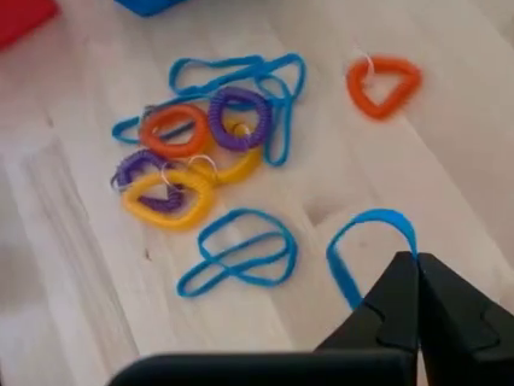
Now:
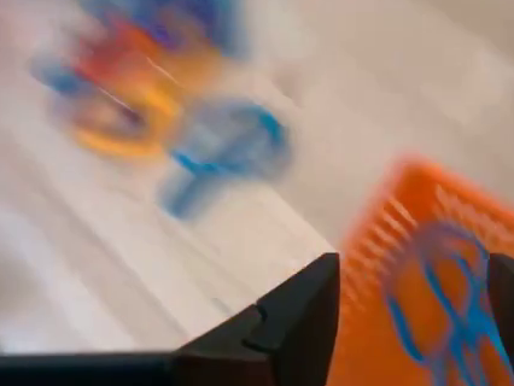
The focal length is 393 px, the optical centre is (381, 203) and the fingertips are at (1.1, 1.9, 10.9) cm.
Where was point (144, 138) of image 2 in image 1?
[182, 217]
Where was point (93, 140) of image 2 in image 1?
[139, 206]
